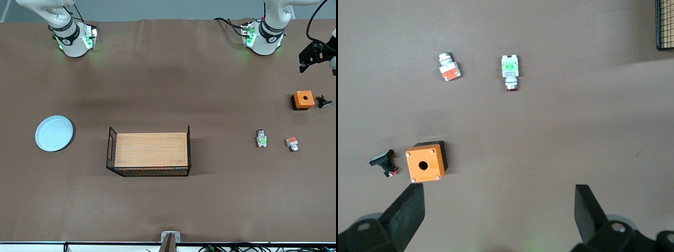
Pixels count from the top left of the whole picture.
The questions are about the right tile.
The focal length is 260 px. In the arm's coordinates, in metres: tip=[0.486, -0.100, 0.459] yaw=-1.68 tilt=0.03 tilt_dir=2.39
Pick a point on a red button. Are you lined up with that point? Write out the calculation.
Red button: at (511, 71)
Spot straight below the gripper: (515, 107)
Offset right in the image ≈ -0.005 m
Offset up in the image ≈ 0.083 m
Image right, in the arm's axes = (cos(yaw), sin(yaw)) = (cos(-1.68), sin(-1.68)) = (-0.109, -0.994)
Image up, in the arm's axes = (-sin(yaw), cos(yaw)) = (0.994, -0.109)
Move = offset right · image right + offset up · image up = -0.005 · (-0.109, -0.994) + 0.083 · (0.994, -0.109) = (0.083, -0.004) m
New position = tip + move = (0.486, -0.100) + (0.083, -0.004) = (0.569, -0.104) m
Distance to move = √(0.083² + (-0.004)²) = 0.083 m
Lined up (within 0.02 m)? 0.083 ≥ 0.02, so no
